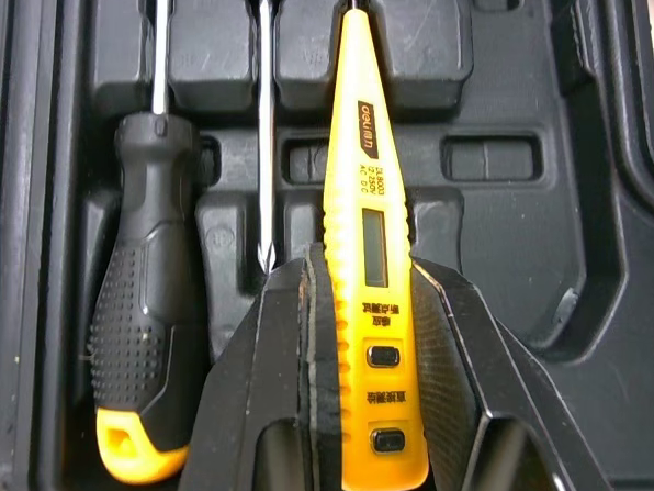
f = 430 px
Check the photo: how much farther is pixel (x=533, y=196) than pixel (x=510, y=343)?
by 5.5cm
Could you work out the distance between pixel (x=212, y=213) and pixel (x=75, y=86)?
About 4.4cm apart.
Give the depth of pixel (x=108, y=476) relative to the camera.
It's about 9.7cm away.
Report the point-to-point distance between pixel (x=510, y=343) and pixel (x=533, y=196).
They're about 6.9cm apart.
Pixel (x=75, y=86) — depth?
Approximately 10.4cm.
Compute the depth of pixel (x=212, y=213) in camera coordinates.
10.8cm.
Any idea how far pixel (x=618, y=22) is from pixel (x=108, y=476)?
It's about 16.5cm.
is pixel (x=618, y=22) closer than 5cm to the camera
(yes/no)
no
